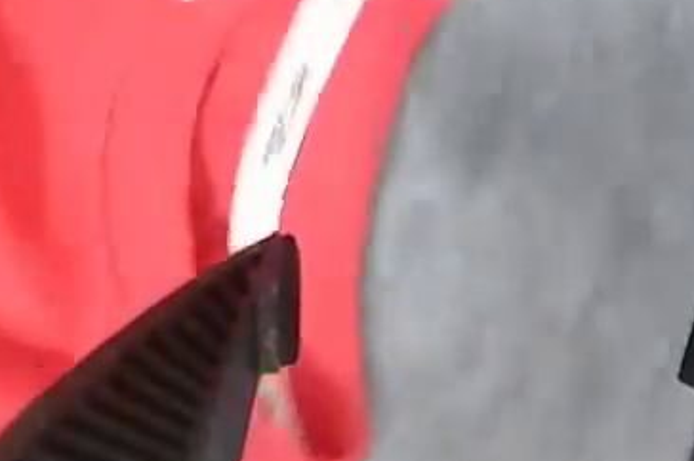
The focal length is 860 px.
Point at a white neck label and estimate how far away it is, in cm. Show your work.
Location: (302, 77)
Edge pixels: (273, 64), (325, 85)
Apparent span = √((325 − 273)² + (85 − 64)²) = 56 px
True span ≈ 1.2 cm
Distance = focal length × true span ÷ apparent span = 860 × 1.2 ÷ 56 = 18.4 cm
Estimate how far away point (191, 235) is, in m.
0.196
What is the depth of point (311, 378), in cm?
20.2
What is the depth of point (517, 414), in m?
0.209
